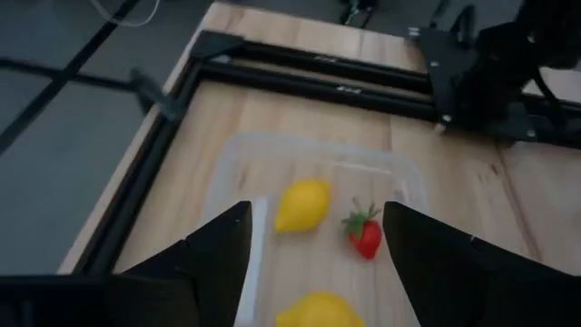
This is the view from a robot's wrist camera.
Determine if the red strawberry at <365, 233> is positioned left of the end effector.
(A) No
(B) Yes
(A) No
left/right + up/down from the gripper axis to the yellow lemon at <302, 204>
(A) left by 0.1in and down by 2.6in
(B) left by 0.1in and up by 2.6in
(A) left by 0.1in and down by 2.6in
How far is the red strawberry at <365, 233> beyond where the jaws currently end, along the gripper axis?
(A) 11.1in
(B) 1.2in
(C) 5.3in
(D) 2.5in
(C) 5.3in
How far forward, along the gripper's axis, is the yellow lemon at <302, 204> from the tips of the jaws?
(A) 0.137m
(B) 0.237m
(A) 0.137m
